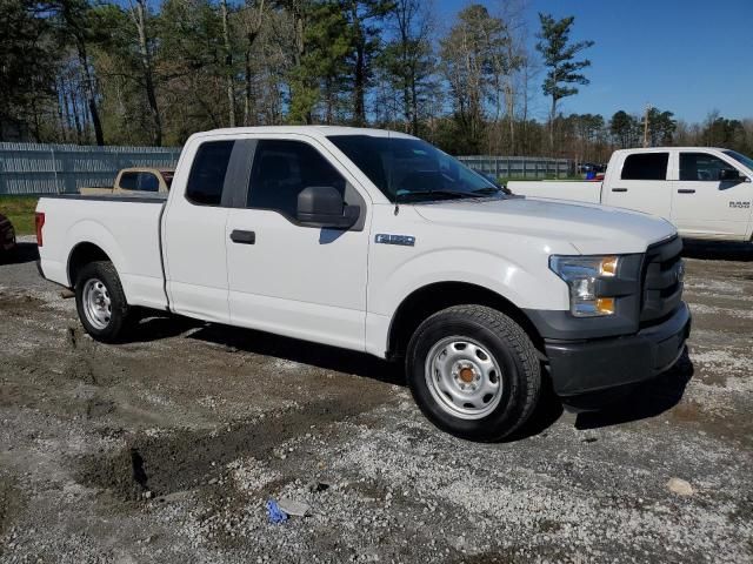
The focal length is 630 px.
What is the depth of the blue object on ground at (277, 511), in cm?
310.4
